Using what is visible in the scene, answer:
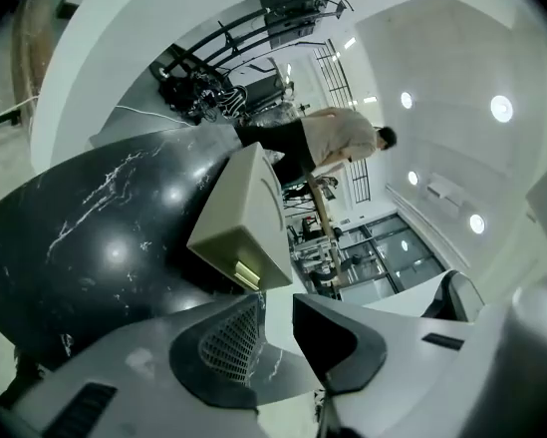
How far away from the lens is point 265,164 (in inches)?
10.61

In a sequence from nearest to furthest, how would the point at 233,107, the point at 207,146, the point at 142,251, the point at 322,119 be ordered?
the point at 142,251 < the point at 207,146 < the point at 322,119 < the point at 233,107

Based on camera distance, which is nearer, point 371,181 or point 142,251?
point 142,251

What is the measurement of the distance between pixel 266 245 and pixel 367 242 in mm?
6487

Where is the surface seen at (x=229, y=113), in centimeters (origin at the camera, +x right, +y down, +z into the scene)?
(-62.1, -149.3, 182.8)

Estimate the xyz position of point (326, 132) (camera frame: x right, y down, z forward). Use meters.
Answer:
(0.451, -0.749, 1.150)

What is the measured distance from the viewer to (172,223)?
0.128 m

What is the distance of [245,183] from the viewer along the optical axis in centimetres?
15.6

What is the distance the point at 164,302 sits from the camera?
0.305 ft

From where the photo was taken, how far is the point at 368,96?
4.438 metres

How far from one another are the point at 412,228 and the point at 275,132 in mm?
6473

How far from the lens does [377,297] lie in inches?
149.38

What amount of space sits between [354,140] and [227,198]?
139.6 cm

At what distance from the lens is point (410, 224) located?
4723 mm

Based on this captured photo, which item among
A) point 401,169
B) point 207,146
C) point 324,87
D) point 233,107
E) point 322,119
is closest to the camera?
point 207,146

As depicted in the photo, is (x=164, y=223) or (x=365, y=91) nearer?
(x=164, y=223)

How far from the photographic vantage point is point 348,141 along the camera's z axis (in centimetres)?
114.2

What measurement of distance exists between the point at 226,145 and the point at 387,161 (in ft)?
24.987

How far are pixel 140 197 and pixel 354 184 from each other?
718.9cm

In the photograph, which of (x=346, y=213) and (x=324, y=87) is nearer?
(x=324, y=87)

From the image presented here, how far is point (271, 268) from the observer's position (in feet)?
0.501

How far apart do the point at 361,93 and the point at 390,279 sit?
705.2 centimetres

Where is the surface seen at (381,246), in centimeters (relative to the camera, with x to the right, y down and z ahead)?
(412.8, 106.8, 498.2)
